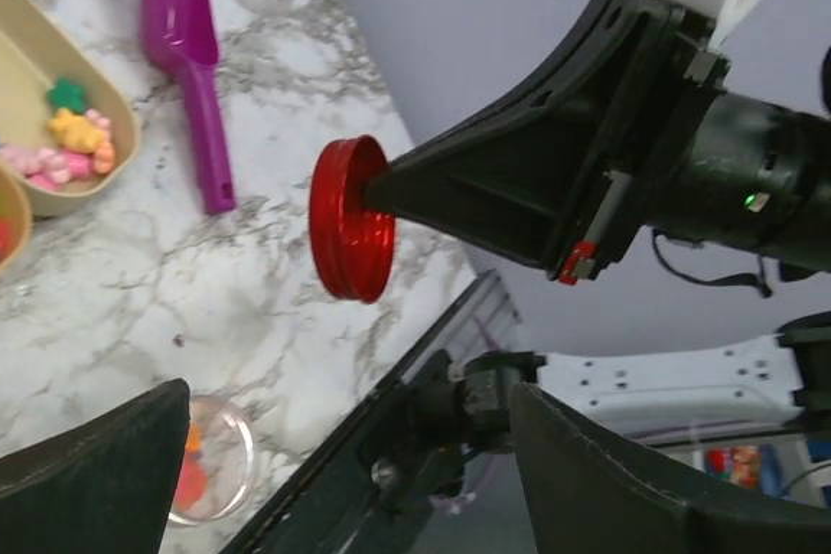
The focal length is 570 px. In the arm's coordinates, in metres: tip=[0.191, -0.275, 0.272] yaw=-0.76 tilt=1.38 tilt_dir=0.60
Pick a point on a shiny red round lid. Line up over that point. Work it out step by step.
Shiny red round lid: at (351, 235)
Spot straight below the gripper: (15, 483)
Offset right in the image: about 0.028 m
Offset up in the image: about 0.074 m
Image right, in the arm's axes = (cos(yaw), sin(yaw)) = (cos(-0.76), sin(-0.76)) = (0.725, -0.689)
Image up, in the arm's axes = (-sin(yaw), cos(yaw)) = (0.689, 0.725)
Move = offset right * image right + offset up * image up = 0.028 * (0.725, -0.689) + 0.074 * (0.689, 0.725) = (0.071, 0.034) m
Goal = tip + move = (0.191, -0.275) + (0.071, 0.034) = (0.262, -0.241) m
Length of the move = sqrt(0.071^2 + 0.034^2) = 0.079 m
Lined up to begin with (within 0.02 m)? 0.079 >= 0.02, so no
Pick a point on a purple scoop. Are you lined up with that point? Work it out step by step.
Purple scoop: at (178, 31)
Spot straight below the gripper: (15, 483)
Offset right in the image: about 0.023 m
Offset up in the image: about 0.343 m
Image right, in the arm's axes = (cos(yaw), sin(yaw)) = (cos(-0.76), sin(-0.76)) = (0.725, -0.689)
Image up, in the arm's axes = (-sin(yaw), cos(yaw)) = (0.689, 0.725)
Move = offset right * image right + offset up * image up = 0.023 * (0.725, -0.689) + 0.343 * (0.689, 0.725) = (0.253, 0.233) m
Goal = tip + move = (0.191, -0.275) + (0.253, 0.233) = (0.444, -0.042) m
Length of the move = sqrt(0.253^2 + 0.233^2) = 0.344 m
Lined up (within 0.02 m)? 0.344 >= 0.02, so no
